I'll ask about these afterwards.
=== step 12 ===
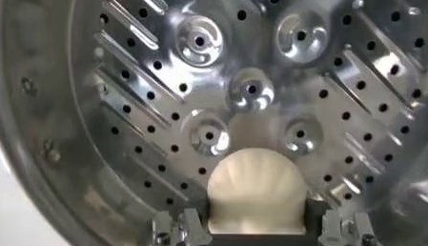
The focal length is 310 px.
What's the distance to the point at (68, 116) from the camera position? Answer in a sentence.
The point at (68, 116) lies at roughly 9.2 inches from the camera.

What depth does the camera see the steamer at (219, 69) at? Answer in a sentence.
In this image, the depth of the steamer at (219, 69) is roughly 8.8 inches.

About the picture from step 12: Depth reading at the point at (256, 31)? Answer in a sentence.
Looking through the camera, the point at (256, 31) is about 8.3 inches away.

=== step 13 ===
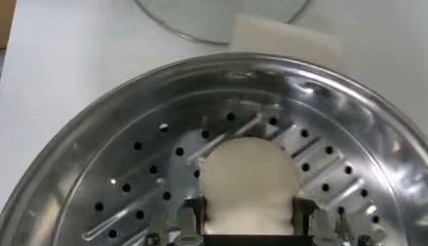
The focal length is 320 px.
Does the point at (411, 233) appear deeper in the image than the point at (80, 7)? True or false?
False

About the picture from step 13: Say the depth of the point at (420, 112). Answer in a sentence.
The photo places the point at (420, 112) at a depth of 16.4 inches.

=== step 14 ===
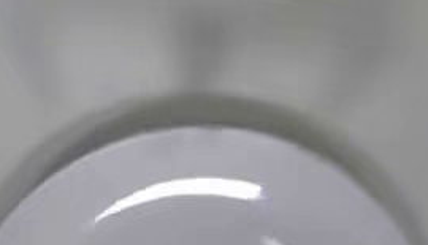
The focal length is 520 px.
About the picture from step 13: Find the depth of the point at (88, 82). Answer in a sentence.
The range from the camera to the point at (88, 82) is 16.3 inches.

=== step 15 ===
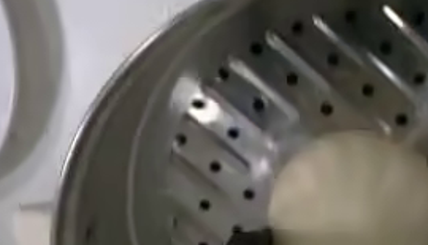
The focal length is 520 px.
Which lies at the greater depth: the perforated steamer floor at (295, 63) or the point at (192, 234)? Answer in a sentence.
Ranking the perforated steamer floor at (295, 63) and the point at (192, 234) by depth, the farther comes out as the point at (192, 234).

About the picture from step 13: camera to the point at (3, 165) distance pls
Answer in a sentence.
The point at (3, 165) lies at roughly 15.7 inches from the camera.

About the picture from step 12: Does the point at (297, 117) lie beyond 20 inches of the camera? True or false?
False

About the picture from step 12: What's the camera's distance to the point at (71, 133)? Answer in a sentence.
The distance from the camera to the point at (71, 133) comes out to 9.2 inches.

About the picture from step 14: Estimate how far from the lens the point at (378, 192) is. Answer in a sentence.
The z-distance from the camera to the point at (378, 192) is 14.1 inches.

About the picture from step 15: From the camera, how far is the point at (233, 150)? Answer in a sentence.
The distance from the camera to the point at (233, 150) comes out to 11.7 inches.

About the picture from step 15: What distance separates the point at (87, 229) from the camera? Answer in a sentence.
In camera coordinates, the point at (87, 229) has a depth of 10.9 inches.

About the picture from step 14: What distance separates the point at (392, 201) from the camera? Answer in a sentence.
The point at (392, 201) is at a depth of 14.2 inches.

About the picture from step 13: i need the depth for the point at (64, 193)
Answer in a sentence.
In camera coordinates, the point at (64, 193) has a depth of 9.0 inches.

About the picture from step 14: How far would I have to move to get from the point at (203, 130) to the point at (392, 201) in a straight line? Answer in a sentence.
The distance of the point at (203, 130) from the point at (392, 201) is about 5.5 inches.

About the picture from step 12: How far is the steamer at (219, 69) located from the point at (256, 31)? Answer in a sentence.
The segment joining the steamer at (219, 69) and the point at (256, 31) has a length of 1.5 inches.

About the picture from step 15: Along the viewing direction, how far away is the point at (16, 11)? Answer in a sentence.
The estimated depth of the point at (16, 11) from the camera is 18.4 inches.

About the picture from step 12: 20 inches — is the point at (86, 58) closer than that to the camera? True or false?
True

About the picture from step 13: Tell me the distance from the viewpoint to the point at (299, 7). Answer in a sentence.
The camera sees the point at (299, 7) at a depth of 16.7 inches.

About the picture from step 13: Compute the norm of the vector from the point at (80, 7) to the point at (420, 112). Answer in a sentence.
Going straight from the point at (80, 7) to the point at (420, 112) covers 18.5 inches.

